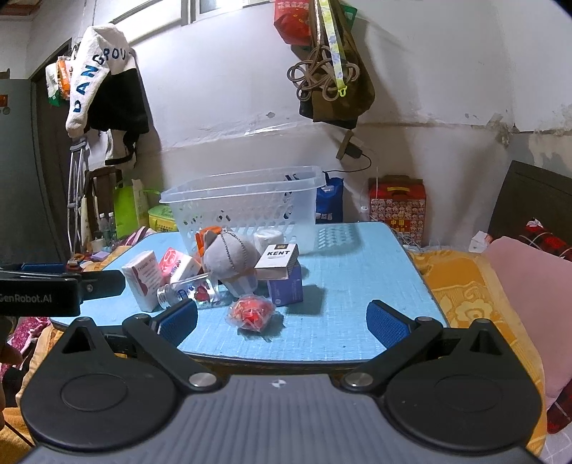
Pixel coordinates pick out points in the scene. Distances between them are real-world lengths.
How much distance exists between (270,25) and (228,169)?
0.735 meters

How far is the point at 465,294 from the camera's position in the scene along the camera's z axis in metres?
0.584

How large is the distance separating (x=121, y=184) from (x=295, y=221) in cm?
135.0

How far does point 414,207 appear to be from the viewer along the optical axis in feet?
3.464

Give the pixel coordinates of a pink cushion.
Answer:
[526, 286]

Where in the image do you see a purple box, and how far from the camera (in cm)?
[286, 287], 30.8 cm

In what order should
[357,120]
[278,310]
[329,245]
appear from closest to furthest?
[278,310], [329,245], [357,120]

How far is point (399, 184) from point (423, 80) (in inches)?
19.50

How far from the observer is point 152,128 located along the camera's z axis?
1213 mm

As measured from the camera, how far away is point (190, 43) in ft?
3.316

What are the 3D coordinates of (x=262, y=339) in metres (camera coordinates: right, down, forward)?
(-0.022, 0.104, 0.263)

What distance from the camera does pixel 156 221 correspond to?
1.216 m

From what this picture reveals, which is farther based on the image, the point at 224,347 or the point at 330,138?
the point at 330,138

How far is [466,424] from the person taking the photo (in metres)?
0.033

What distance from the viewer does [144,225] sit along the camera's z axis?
1243 mm

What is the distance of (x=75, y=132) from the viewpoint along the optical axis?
82.3 cm

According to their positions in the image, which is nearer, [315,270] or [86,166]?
[315,270]

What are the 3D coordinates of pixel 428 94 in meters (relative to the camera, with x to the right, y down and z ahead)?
(0.628, -0.626, 0.906)

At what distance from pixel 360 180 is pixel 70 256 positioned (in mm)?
1795

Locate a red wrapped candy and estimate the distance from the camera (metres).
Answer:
[252,313], 0.266 metres
